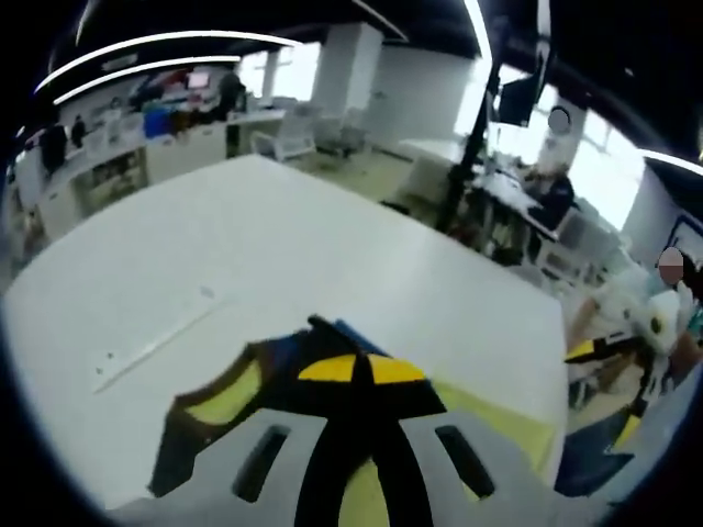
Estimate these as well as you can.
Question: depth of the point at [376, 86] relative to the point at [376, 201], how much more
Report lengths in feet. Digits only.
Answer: 3.8

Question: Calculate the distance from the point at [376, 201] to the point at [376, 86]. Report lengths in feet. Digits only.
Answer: 9.8

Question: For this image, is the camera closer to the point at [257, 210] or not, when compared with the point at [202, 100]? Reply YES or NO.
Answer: YES

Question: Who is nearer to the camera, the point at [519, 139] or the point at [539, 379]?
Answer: point at [539, 379]

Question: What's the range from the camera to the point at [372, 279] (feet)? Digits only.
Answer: 1.3

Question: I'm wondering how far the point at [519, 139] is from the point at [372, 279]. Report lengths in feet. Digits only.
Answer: 10.6

